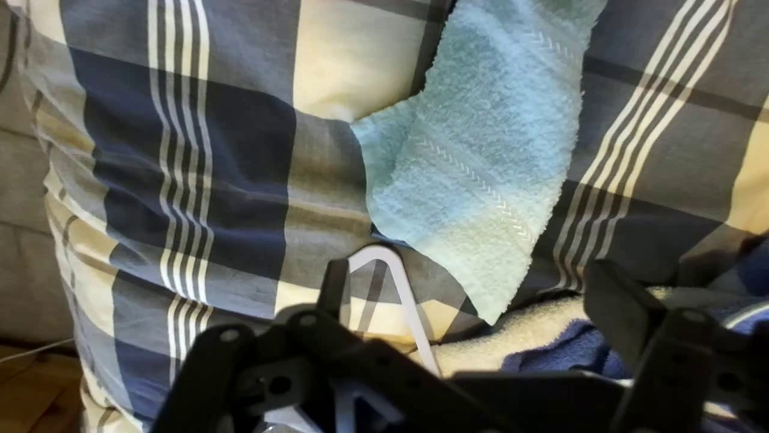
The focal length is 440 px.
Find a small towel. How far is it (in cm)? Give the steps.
Location: (486, 157)
Endpoints: (404, 100), (568, 170)
Span in the image = √((568 - 404)² + (170 - 100)²) = 178 px
Actual span ≈ 10.8 cm
Depth = focal length × actual span / span in the image = 440 × 10.8 / 178 = 26.7 cm
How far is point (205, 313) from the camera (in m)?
0.413
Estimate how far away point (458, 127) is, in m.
0.262
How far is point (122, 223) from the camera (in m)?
0.366
